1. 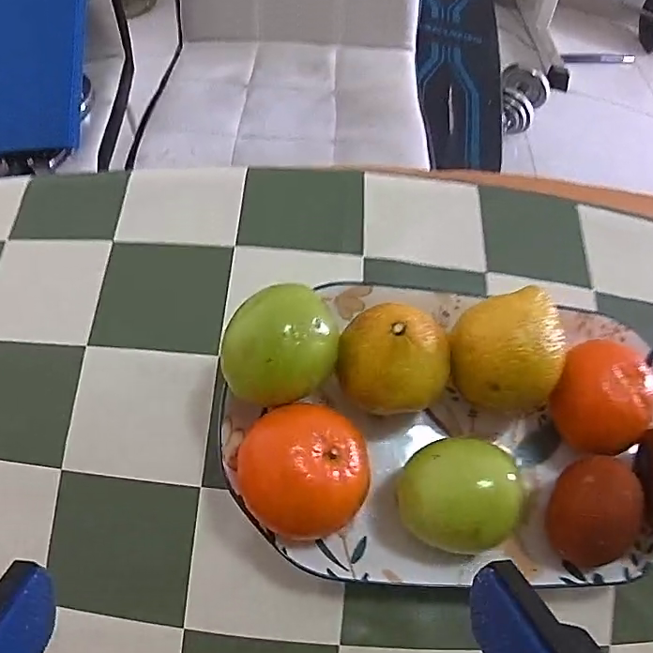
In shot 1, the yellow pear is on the right.
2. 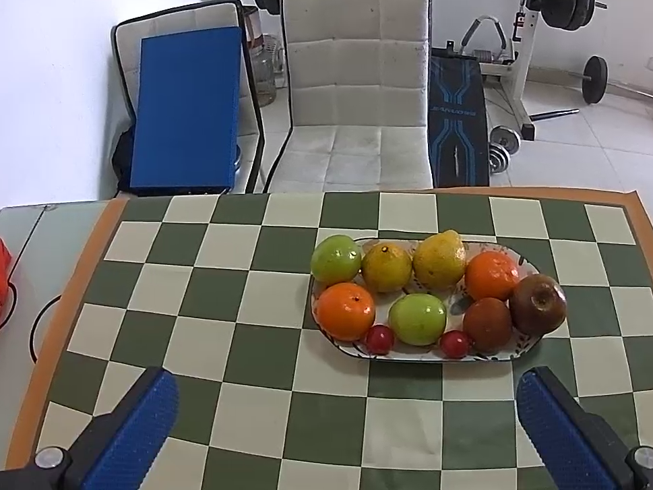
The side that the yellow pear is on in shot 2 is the right.
